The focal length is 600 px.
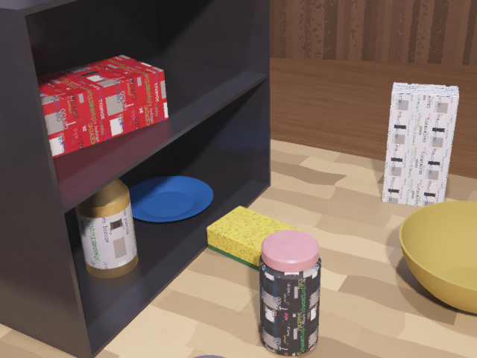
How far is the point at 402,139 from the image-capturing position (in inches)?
34.61

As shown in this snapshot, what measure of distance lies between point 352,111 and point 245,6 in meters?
2.16

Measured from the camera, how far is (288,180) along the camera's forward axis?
39.64 inches

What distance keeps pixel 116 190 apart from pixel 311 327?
0.942 feet

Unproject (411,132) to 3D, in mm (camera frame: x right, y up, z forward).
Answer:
(249, 67, 871)

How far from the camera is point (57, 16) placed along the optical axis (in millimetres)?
774

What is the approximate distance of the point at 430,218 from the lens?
0.79 metres

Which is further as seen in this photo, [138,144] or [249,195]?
[249,195]

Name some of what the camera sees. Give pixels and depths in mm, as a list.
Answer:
- plate (169, 198): 948 mm
- bottle (108, 231): 747 mm

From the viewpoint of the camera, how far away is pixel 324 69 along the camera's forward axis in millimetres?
3545

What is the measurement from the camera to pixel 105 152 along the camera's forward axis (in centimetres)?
67.7

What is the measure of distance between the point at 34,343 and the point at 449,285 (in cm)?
46.7

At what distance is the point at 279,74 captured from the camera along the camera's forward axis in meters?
3.49

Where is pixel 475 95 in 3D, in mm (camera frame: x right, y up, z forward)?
(1217, 426, 3092)

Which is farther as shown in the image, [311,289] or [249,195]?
[249,195]

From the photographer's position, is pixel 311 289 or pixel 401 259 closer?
pixel 311 289

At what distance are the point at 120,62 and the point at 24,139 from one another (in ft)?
0.81

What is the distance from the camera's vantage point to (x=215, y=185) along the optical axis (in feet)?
3.25
